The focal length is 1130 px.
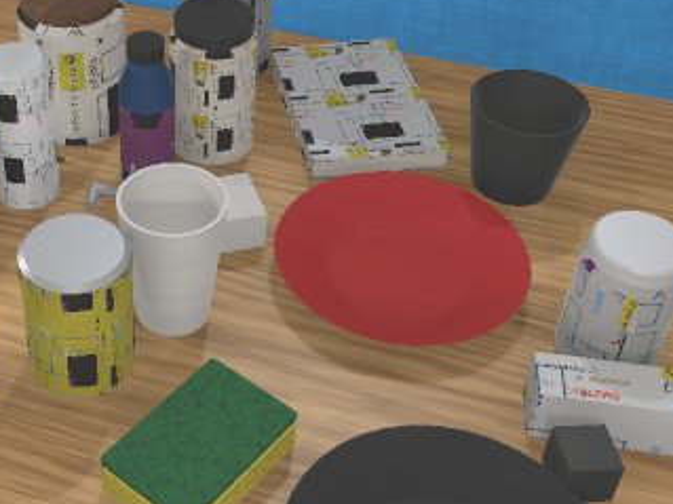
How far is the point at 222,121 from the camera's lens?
3.018 feet

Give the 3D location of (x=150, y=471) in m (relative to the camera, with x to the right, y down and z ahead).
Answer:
(-0.113, 0.133, 0.690)

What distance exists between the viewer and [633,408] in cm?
75.8

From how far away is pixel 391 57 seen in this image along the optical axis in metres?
1.066

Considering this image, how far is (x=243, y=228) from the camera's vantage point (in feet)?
2.859

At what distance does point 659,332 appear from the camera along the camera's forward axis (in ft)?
2.592

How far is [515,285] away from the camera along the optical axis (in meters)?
0.862

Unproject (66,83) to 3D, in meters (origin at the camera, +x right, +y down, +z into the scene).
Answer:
(-0.221, -0.139, 0.907)

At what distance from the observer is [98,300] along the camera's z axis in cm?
70.2

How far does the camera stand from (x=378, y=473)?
735 mm

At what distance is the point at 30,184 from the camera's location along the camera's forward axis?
0.874 m
